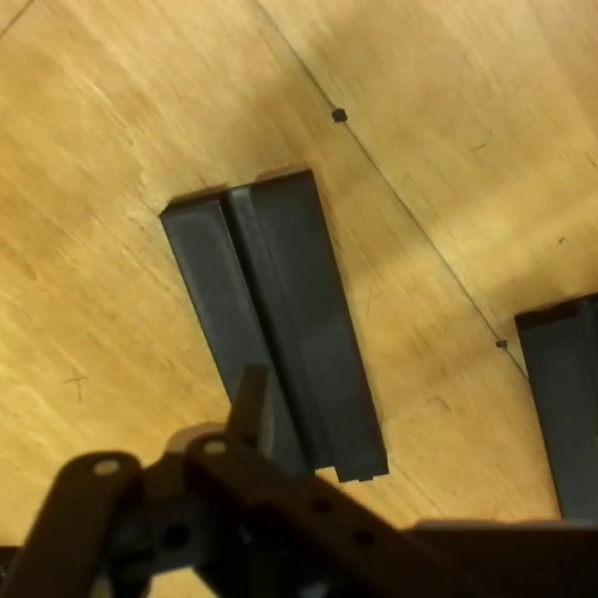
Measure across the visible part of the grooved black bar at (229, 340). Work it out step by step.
Physical size ≈ 2.5 cm
Opposite edges: (209, 347), (261, 330)
Size in pixels = √((261 − 209)² + (347 − 330)²) = 55 px
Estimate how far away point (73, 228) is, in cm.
26.1
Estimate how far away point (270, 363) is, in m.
0.269
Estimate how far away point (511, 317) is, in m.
0.276
